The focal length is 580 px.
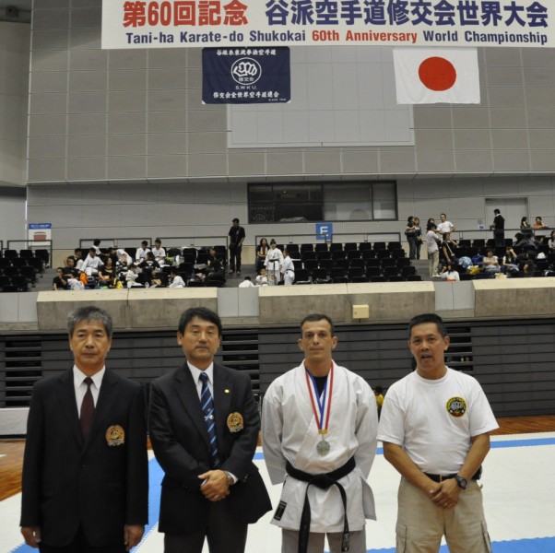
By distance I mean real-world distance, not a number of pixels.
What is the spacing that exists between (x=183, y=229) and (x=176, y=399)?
59.1 ft

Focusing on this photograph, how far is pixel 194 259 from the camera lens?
17172 mm

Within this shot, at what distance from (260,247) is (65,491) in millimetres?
14406

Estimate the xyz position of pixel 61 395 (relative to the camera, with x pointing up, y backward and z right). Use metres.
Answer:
(-0.66, -3.21, -1.20)

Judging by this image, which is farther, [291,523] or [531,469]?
[531,469]

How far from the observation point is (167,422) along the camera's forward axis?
3.27m

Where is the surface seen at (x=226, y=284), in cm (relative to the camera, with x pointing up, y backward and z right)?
(-22, -1608, -143)

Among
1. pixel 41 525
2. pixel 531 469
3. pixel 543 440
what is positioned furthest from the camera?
pixel 543 440

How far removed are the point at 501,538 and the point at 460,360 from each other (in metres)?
10.2

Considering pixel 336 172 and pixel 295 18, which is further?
pixel 336 172

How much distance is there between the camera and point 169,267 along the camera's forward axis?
15.6 metres

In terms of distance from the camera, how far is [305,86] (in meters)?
20.4

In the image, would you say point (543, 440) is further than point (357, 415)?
Yes

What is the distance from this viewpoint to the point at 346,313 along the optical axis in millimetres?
14289

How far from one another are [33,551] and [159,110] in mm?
17629

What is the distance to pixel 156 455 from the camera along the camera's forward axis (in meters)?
3.28

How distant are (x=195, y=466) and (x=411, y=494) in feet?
4.22

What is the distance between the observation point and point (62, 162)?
802 inches

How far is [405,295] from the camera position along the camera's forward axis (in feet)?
46.9

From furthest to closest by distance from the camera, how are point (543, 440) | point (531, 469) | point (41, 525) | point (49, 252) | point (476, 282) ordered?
point (49, 252)
point (476, 282)
point (543, 440)
point (531, 469)
point (41, 525)

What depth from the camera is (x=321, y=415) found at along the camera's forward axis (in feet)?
11.3

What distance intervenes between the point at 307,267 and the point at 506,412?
20.8 feet

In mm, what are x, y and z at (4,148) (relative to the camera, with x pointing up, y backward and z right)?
(4942, -22281, -10580)
